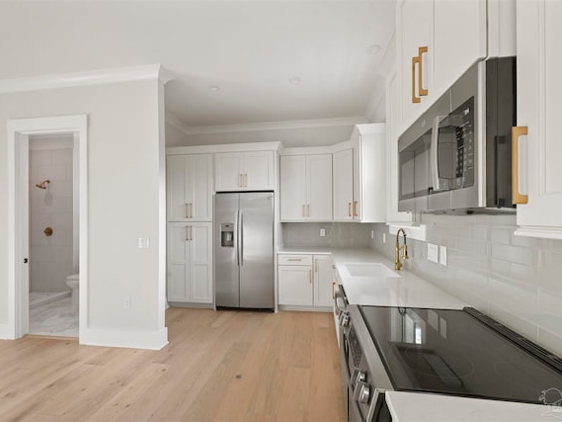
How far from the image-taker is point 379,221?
3042mm

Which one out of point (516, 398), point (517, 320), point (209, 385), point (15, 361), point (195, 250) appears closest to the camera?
point (516, 398)

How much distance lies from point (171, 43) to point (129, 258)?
6.63 ft

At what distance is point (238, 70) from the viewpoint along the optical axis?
2989 millimetres

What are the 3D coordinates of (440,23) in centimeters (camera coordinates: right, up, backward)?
(53, 63, -100)

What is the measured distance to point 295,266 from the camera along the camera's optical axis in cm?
406

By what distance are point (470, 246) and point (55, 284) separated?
235 inches

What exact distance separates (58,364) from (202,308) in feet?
6.07

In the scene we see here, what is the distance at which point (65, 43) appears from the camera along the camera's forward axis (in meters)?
2.48

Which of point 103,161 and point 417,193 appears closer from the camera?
point 417,193

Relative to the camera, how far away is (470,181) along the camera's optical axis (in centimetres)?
77

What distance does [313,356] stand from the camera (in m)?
2.75

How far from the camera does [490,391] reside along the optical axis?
0.73 meters

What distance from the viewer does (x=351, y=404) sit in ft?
4.04

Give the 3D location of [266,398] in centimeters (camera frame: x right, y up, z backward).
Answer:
(-11, -133, -211)

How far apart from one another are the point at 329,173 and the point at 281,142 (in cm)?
92

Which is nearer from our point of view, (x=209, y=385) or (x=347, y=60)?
(x=209, y=385)

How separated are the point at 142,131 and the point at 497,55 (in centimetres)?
295

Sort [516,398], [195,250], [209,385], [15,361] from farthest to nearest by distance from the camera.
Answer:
[195,250]
[15,361]
[209,385]
[516,398]

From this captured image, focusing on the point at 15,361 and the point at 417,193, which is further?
the point at 15,361

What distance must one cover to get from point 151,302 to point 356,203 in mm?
2458

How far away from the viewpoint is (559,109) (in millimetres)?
575

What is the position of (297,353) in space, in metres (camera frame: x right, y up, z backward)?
(0.16, -1.34, -2.81)
